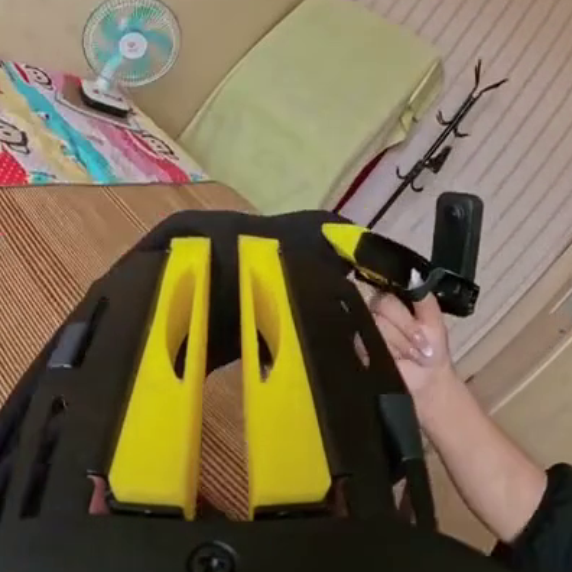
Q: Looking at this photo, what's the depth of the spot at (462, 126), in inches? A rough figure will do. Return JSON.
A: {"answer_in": 86}
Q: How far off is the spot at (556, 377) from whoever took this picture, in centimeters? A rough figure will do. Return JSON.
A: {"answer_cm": 139}
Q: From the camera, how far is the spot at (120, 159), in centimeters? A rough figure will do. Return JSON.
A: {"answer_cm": 107}
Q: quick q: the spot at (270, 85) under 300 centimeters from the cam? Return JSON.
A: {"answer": true}
